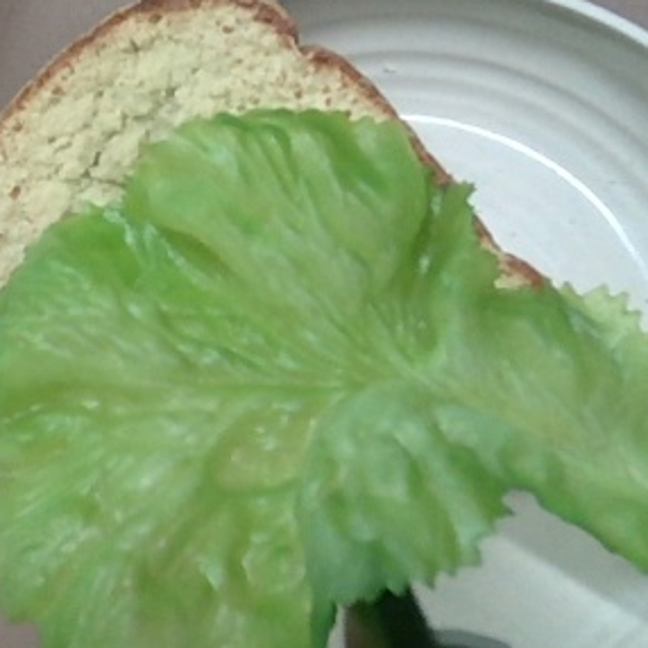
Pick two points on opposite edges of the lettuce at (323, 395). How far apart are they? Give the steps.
Actual size: about 7.7 cm
Edges: (252, 114), (374, 595)
Size in pixels = sqrt((374 - 252)^2 + (595 - 114)^2) = 496 px
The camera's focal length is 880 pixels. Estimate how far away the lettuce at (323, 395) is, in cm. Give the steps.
Distance from the camera = focal length * actual size / size in pixels = 880 * 7.7 / 496 = 13.7 cm
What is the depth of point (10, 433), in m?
0.139
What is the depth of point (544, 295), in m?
0.143
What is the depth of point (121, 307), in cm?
14.0
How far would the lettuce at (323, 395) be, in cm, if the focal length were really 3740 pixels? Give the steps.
Distance from the camera = focal length * actual size / size in pixels = 3740 * 7.7 / 496 = 58.1 cm
